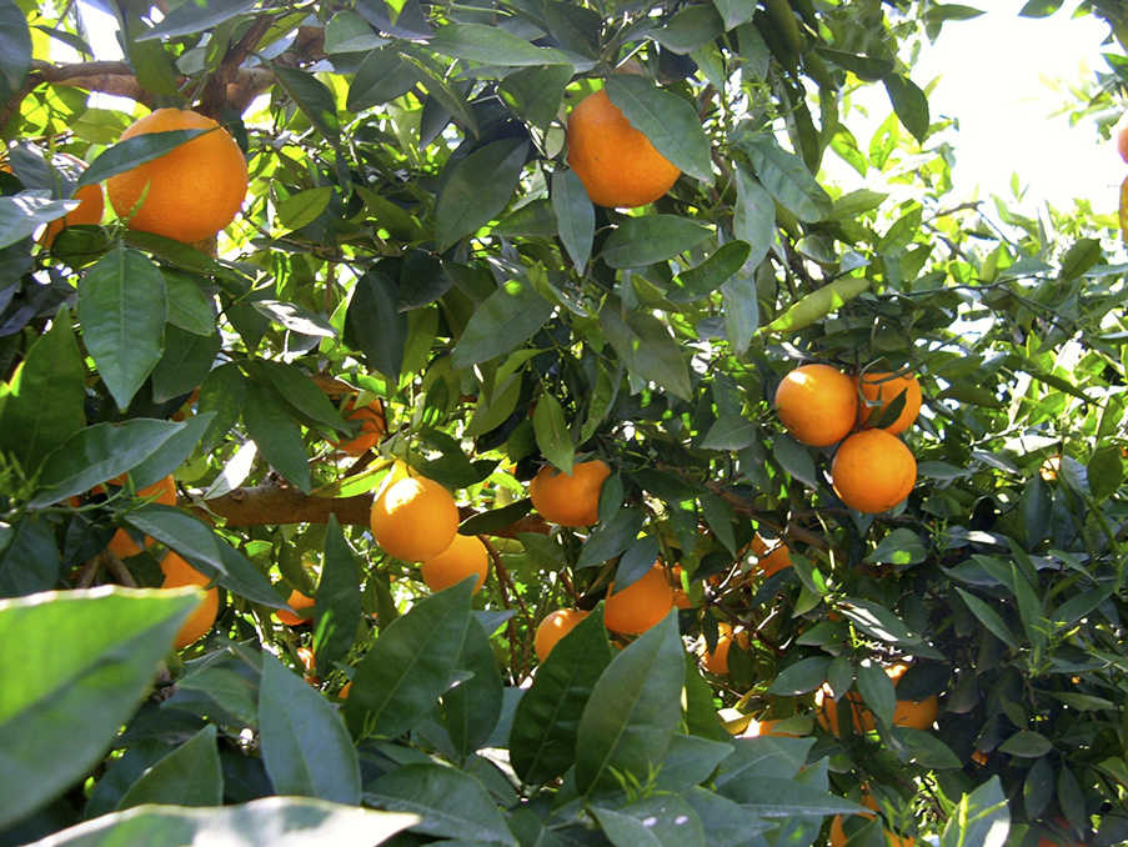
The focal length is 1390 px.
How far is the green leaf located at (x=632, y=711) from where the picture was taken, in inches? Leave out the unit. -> 23.1
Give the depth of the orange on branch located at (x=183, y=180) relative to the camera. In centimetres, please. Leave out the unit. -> 83.9
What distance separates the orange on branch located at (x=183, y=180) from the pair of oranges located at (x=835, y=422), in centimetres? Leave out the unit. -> 54.8
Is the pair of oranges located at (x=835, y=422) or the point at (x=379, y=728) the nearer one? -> point at (x=379, y=728)
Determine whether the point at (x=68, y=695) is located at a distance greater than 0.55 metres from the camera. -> no
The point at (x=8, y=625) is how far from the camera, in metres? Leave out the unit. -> 0.429
